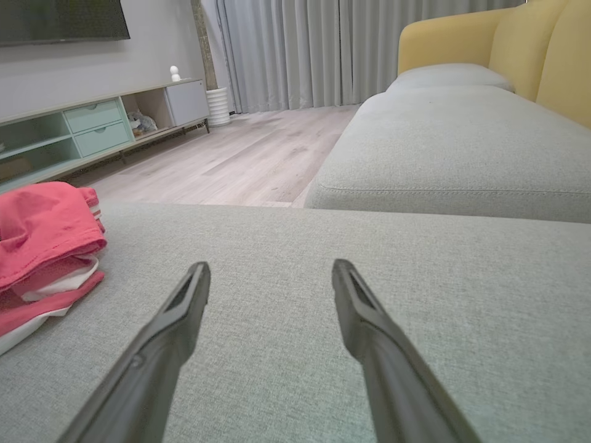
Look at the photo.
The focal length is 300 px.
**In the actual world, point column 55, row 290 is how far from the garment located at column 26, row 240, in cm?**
6.2 cm

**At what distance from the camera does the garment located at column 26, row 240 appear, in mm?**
250 mm

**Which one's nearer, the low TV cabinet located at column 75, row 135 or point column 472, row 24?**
The low TV cabinet located at column 75, row 135

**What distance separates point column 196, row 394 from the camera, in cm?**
16.0 cm

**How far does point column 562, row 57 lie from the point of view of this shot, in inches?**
41.0 in

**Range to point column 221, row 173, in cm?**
180.9 cm

